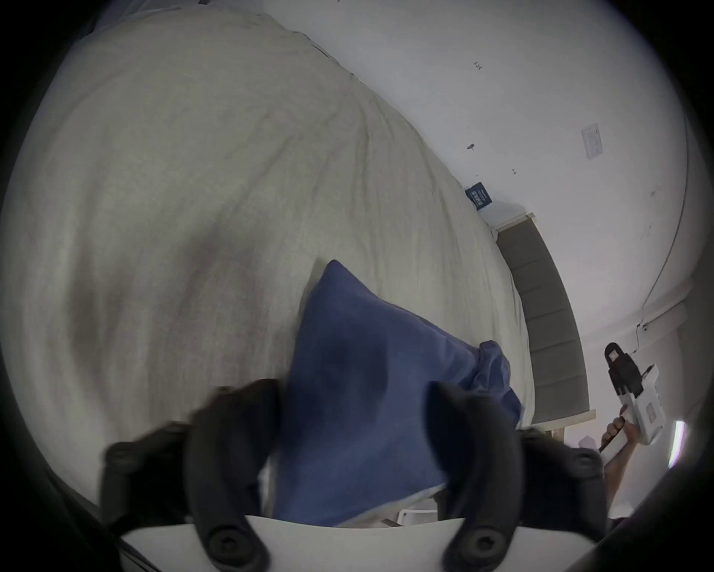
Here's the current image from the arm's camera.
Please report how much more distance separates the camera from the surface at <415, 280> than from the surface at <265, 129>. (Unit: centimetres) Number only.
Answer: 8.8
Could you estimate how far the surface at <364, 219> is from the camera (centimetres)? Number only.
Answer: 19.8
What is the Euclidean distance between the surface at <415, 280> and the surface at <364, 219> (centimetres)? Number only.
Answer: 8.9
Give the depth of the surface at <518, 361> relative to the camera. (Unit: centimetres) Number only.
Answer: 61.7
